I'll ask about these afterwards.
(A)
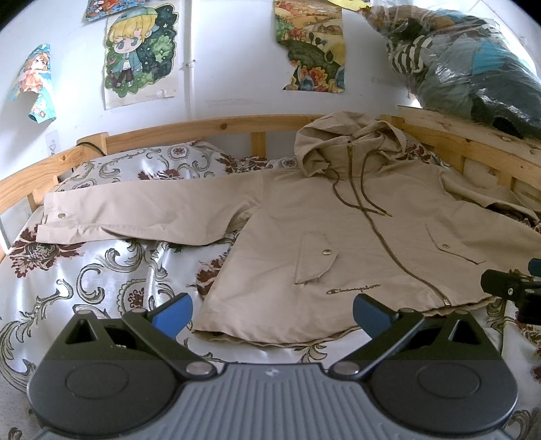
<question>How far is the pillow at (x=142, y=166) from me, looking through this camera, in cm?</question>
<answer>52.2</answer>
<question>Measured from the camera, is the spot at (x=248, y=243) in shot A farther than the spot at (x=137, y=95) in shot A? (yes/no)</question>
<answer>No.</answer>
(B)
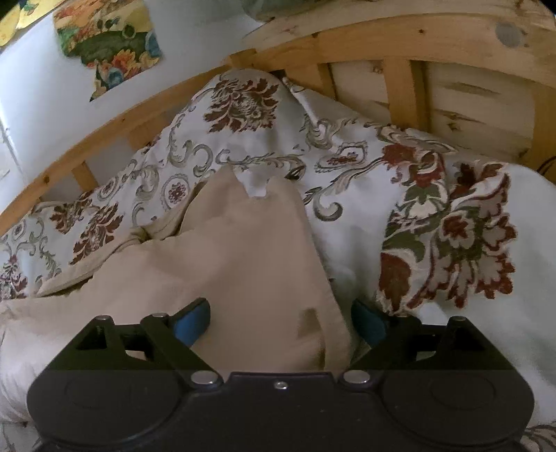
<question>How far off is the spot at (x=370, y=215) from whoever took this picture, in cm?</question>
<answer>16.0</answer>
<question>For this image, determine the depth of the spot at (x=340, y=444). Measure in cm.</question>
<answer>3.5</answer>
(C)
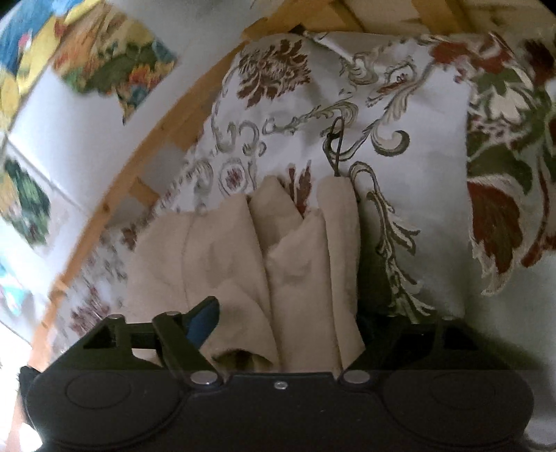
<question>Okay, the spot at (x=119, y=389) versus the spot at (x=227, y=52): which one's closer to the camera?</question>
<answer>spot at (x=119, y=389)</answer>
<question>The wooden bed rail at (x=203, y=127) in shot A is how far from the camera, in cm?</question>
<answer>68.9</answer>
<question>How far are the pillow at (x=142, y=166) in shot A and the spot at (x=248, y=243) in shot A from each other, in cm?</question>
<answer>33.6</answer>
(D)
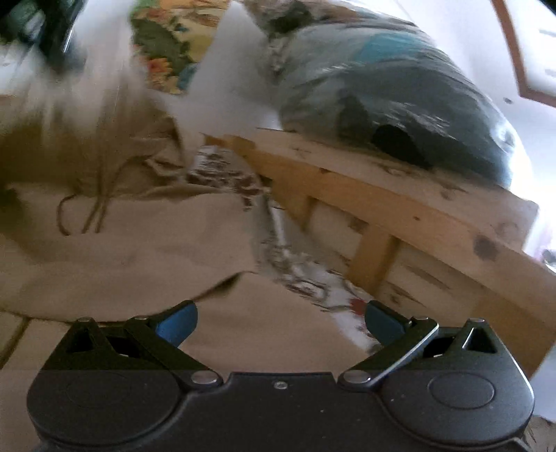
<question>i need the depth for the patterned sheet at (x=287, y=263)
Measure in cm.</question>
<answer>35.6</answer>
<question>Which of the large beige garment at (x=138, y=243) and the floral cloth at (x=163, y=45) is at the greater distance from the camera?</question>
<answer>floral cloth</answer>
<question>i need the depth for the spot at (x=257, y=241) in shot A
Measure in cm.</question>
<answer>42.9</answer>
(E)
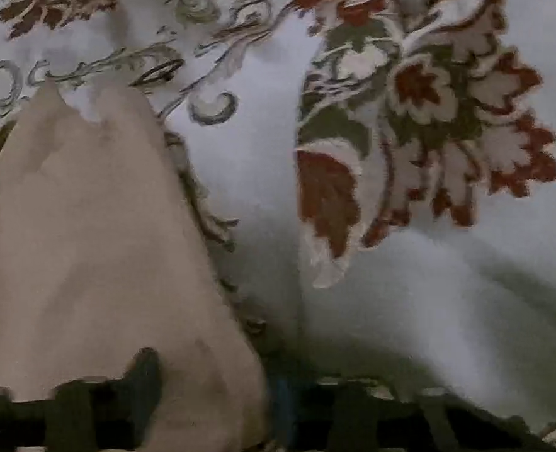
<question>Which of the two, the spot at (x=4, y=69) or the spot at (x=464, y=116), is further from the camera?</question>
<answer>spot at (x=4, y=69)</answer>
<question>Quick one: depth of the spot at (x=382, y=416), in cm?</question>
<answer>8.2</answer>
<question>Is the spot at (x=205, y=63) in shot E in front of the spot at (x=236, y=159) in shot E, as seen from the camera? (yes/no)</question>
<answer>No.</answer>
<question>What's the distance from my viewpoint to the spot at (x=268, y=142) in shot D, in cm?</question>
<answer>64.8</answer>
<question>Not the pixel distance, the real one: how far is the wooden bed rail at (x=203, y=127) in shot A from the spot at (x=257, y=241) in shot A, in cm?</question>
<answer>46.2</answer>
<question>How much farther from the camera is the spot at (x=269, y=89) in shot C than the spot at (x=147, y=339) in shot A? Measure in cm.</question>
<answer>29.7</answer>
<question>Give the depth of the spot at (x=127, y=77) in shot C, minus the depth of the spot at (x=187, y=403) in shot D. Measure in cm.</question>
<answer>47.3</answer>
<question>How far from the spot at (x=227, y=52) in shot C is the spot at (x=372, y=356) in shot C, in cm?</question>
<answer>75.3</answer>
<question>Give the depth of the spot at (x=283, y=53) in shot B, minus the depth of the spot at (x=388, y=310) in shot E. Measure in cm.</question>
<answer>28.7</answer>
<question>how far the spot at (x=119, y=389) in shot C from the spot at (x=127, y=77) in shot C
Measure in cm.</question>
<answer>78.0</answer>
